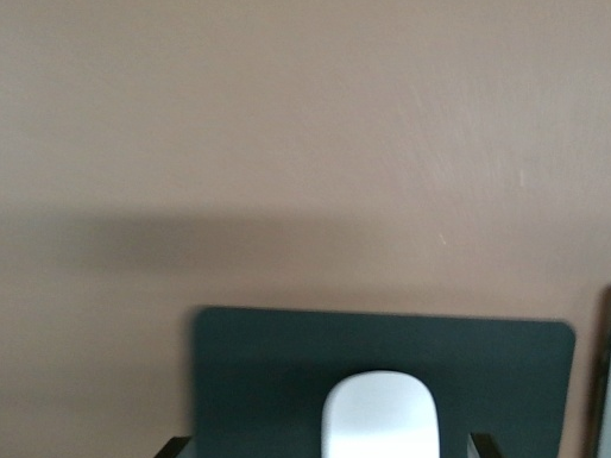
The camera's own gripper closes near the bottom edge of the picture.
Which way is the mouse from the fingertips, left or right, and how far?
=> 2 cm to the right.
Tell me whether the hand should shift up or down, as the wrist camera sees it, to point at the mouse.
=> Down.
how far in front of the tool tip is the mouse, along the approach
=> 8 cm.
